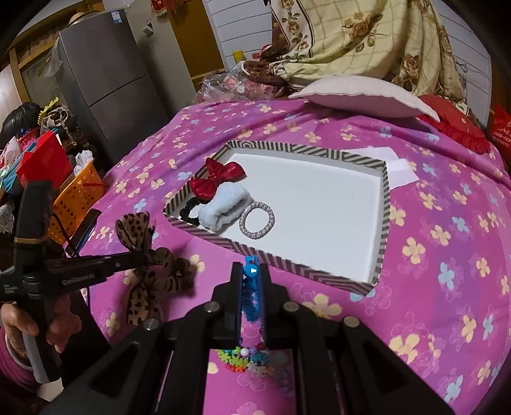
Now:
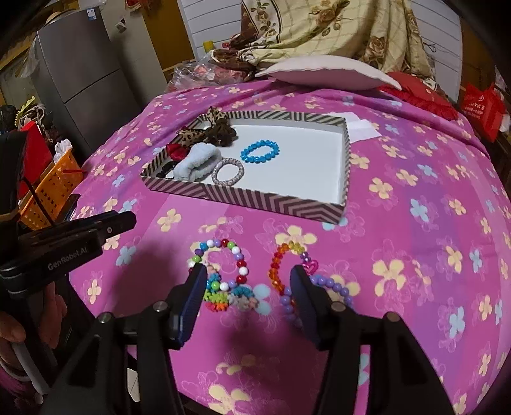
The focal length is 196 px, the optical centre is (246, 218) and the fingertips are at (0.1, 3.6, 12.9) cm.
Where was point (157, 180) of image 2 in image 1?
[180, 222]
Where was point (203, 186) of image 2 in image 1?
[230, 242]
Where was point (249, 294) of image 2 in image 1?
[268, 361]
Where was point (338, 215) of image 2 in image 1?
[367, 291]
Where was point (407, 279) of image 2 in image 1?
[418, 353]
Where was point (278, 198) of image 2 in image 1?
[309, 270]
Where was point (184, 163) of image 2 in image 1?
[210, 209]
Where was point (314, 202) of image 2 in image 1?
[346, 279]
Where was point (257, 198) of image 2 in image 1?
[286, 264]
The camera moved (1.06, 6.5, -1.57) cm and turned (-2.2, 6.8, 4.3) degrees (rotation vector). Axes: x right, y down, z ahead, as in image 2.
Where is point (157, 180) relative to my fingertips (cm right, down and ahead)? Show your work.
Match in image 1: (180, 222)
Lens distortion: too large to triangulate
Estimated depth ≈ 29.3 cm
Right of the camera ≈ -14.6 cm
Down from the camera ≈ -6.2 cm
From the fingertips = (right, down, depth) - fingertips = (-14.6, -6.2, 29.3) - (0.1, 3.6, 12.9) = (-14.7, -9.8, 16.4) cm
Between the fingers? no
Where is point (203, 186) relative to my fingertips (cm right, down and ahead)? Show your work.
Match in image 1: (230, 242)
Lens distortion: small
Corrected for the turn = (230, 242) rotated by (2.2, -6.8, -4.3) degrees = (208, 237)
Disparity in y = 237 - 186 = 51 px
Pixels from centre = 237 - 218 = 19 px
Depth = (focal length · move down - pixels from centre · move ahead) / disparity = (196 · 6.5 - 19 · (-1.57)) / 51 = (1274 - (-29.83)) / 51 = 1303.83 / 51 = 25.6 cm
Right of the camera ≈ -5.8 cm
Down from the camera ≈ -4.2 cm
From the fingertips = (right, down, depth) - fingertips = (-5.8, -4.2, 25.6) - (0.1, 3.6, 12.9) = (-5.9, -7.8, 12.7) cm
Between the fingers? no
